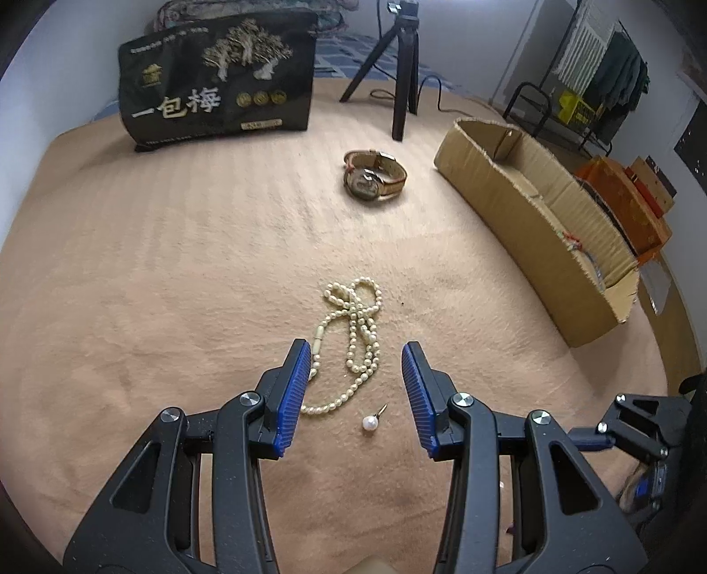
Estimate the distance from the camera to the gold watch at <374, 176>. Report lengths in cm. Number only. 22.1
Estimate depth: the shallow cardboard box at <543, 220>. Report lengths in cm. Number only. 17.8
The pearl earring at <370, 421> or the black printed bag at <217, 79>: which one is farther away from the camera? black printed bag
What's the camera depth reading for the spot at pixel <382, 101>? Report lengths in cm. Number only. 38.2
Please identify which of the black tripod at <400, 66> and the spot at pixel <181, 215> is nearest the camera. spot at pixel <181, 215>
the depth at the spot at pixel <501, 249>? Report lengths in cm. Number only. 23.4
